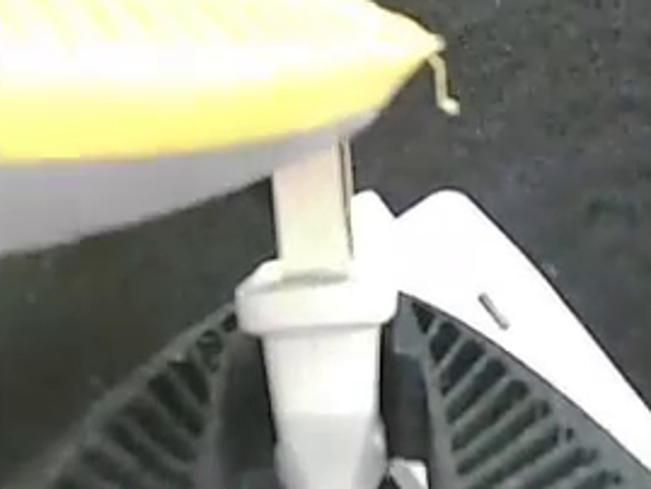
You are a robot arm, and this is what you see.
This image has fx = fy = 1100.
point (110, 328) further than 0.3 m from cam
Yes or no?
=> no
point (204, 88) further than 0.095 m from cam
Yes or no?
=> no
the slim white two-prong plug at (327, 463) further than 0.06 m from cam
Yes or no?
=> yes
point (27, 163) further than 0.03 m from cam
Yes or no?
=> yes
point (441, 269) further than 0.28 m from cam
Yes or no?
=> no
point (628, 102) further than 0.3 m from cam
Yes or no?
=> no
